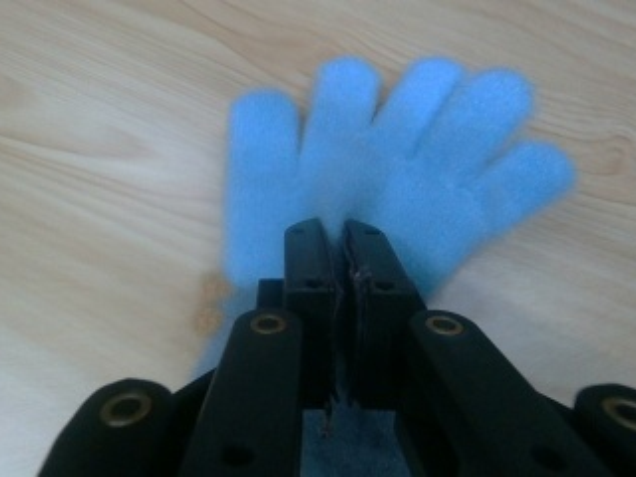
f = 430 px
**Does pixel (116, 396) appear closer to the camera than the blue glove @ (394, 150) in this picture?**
yes

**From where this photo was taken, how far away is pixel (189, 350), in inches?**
4.7 inches

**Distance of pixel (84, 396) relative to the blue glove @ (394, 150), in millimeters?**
110 millimeters

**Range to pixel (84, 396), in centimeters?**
11.3 centimeters

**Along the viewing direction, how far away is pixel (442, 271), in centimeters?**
11.3 centimeters

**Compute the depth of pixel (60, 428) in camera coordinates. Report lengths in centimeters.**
11.0 centimeters

